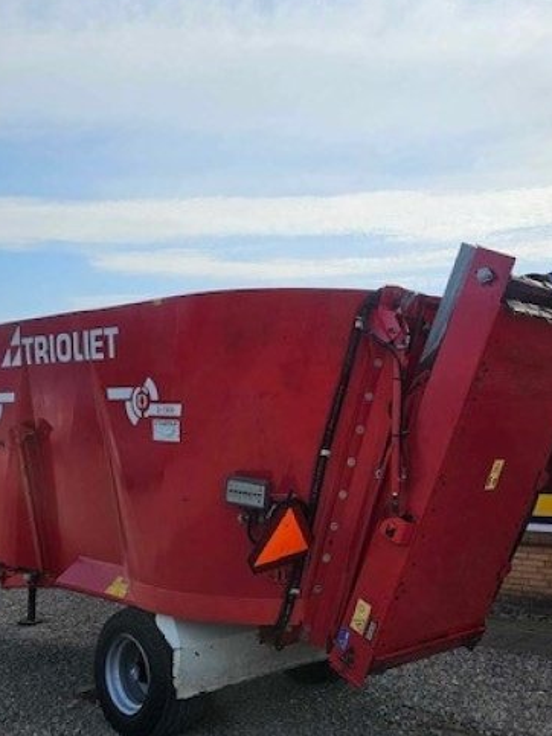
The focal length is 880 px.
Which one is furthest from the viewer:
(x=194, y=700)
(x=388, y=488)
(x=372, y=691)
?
(x=372, y=691)

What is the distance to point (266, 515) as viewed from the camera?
189 inches

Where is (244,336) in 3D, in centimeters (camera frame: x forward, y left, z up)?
(494, 17, 18)

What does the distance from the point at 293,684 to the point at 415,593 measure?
222 centimetres

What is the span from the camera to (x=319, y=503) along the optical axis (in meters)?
4.73

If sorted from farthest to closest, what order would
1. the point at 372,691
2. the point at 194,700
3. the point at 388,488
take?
1. the point at 372,691
2. the point at 194,700
3. the point at 388,488

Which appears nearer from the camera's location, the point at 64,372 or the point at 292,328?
the point at 292,328

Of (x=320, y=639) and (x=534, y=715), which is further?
(x=534, y=715)

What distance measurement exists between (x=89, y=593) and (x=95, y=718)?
828 millimetres

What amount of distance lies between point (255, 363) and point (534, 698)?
11.0 ft

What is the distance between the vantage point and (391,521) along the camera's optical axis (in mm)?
4428

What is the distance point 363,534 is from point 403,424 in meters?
0.63

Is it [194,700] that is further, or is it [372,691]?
[372,691]

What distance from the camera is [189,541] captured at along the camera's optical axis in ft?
16.7

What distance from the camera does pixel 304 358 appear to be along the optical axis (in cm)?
480

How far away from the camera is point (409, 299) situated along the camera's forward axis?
4.67m

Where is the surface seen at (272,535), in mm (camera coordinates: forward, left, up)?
(4683, 19, -897)

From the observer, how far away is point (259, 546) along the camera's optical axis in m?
4.70

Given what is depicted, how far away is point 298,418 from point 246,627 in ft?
4.65

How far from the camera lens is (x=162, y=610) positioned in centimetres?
517

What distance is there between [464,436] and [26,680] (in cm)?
424

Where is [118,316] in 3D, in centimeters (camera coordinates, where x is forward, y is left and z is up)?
(554, 98, 32)

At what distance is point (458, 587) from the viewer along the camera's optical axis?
491cm
